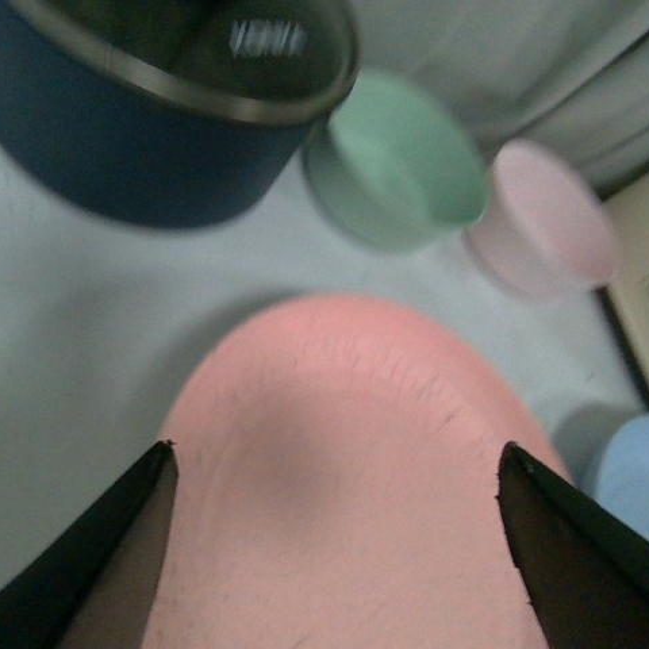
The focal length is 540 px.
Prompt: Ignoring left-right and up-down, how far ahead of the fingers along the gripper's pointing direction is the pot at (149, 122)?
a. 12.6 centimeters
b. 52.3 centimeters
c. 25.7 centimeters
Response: a

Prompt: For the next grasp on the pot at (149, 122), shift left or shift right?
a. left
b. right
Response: a

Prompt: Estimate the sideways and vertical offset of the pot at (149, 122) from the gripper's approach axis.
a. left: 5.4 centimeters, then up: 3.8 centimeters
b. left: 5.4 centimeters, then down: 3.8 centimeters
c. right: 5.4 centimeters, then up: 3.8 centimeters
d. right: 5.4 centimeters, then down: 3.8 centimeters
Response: a

